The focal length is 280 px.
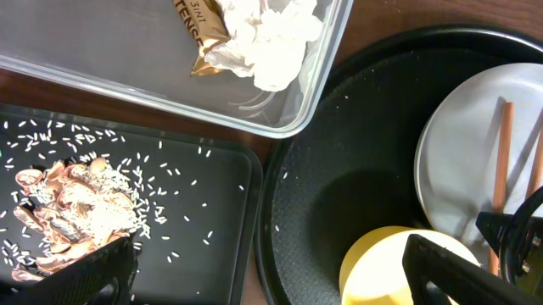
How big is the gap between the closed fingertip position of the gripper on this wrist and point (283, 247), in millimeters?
175

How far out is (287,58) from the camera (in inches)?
7.77

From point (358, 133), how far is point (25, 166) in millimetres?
303

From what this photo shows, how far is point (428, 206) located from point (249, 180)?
17.2cm

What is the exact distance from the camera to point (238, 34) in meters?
0.20

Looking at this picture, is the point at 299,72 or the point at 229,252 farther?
the point at 229,252

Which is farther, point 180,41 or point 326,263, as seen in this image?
point 326,263

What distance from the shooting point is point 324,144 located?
257 millimetres

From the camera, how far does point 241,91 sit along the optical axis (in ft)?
0.81

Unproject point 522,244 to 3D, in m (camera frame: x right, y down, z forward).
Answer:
(0.191, 0.070, 0.208)

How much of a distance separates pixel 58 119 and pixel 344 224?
278mm

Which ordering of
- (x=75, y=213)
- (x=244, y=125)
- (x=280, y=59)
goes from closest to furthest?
(x=244, y=125) → (x=280, y=59) → (x=75, y=213)

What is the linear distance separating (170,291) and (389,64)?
0.966 feet

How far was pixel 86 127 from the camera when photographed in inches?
9.60

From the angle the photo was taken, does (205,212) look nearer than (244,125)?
No

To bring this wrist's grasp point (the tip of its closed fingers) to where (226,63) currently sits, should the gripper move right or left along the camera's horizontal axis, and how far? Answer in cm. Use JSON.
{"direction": "left", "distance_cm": 3.3}

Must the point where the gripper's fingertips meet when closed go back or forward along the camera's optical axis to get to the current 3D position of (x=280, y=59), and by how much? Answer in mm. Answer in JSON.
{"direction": "forward", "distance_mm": 101}

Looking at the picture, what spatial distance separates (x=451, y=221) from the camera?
26.3 cm

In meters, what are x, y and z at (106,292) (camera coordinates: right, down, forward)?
(-0.049, 0.042, 0.081)

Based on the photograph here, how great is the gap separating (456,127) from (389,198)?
92 mm

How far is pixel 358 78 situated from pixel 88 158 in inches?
10.03

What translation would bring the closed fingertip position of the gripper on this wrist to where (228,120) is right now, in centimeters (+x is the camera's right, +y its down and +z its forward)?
(-2.3, -5.2, 5.6)

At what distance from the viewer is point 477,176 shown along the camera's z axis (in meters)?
0.26

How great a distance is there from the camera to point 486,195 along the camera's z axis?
0.865 feet

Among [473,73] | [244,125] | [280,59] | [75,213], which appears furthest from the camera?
[473,73]

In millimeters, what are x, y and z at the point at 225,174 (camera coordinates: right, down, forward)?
(-43, 19, 253)

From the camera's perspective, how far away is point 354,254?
0.24m
